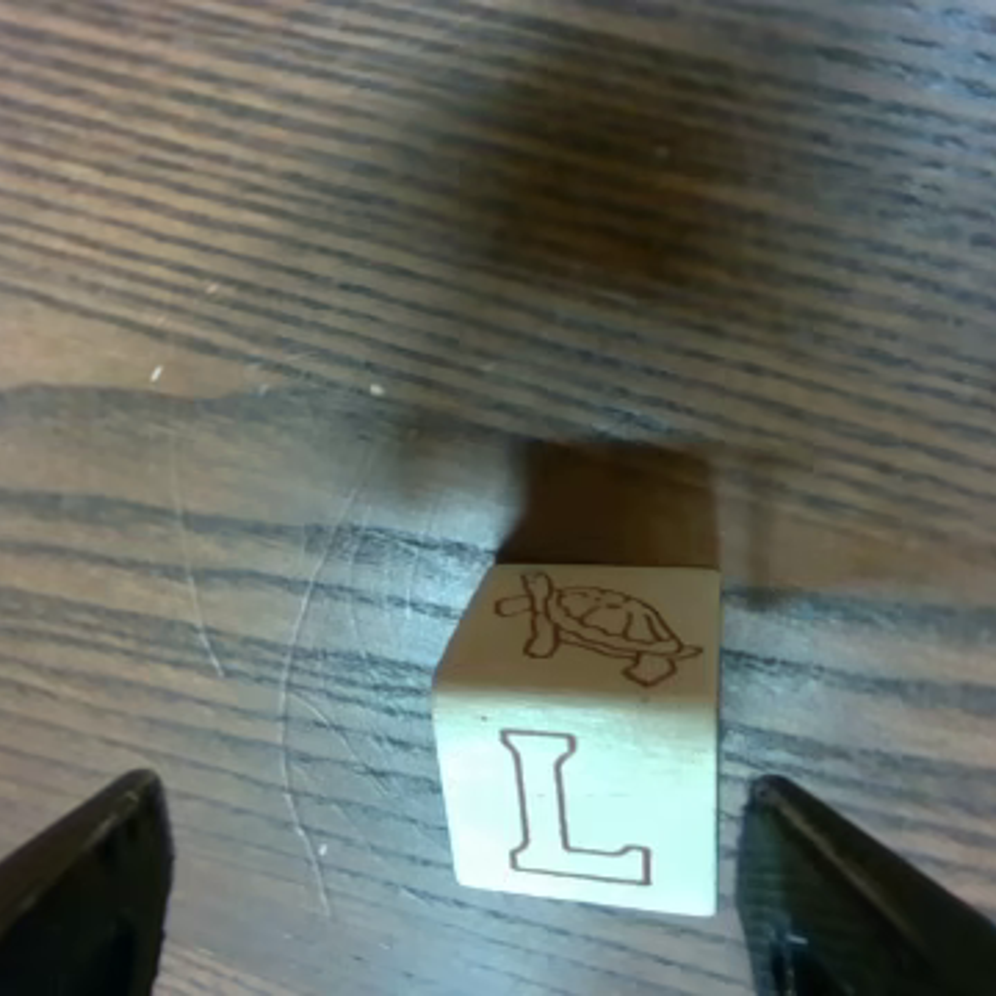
whats the distance to the brown shell drawing @ x=604, y=621 from the gripper fingers
Give it in cm. Return JSON. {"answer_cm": 2.9}
